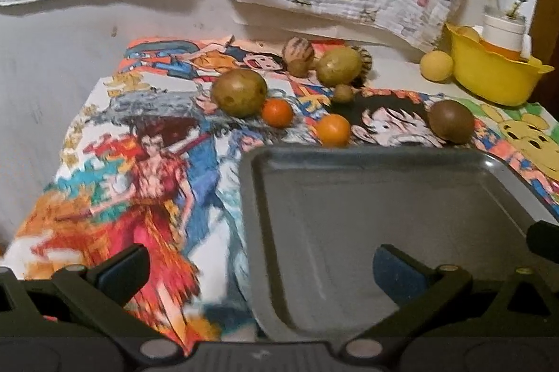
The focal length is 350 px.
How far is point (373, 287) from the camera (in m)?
0.218
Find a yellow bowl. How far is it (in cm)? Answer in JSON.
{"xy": [495, 70], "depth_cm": 47.1}
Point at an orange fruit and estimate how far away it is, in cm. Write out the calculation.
Location: (333, 129)
Opposite edges: (315, 130), (350, 130)
Size in the image = 350 - 315 = 35 px
Real size ≈ 3.6 cm
Distance from the camera = focal length × real size / size in the image = 350 × 3.6 / 35 = 36.0 cm
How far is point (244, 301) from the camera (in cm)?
20.5
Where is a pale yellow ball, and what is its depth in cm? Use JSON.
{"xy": [436, 66], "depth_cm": 54.7}
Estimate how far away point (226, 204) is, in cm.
27.8
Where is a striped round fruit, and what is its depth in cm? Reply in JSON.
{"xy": [299, 52], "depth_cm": 50.3}
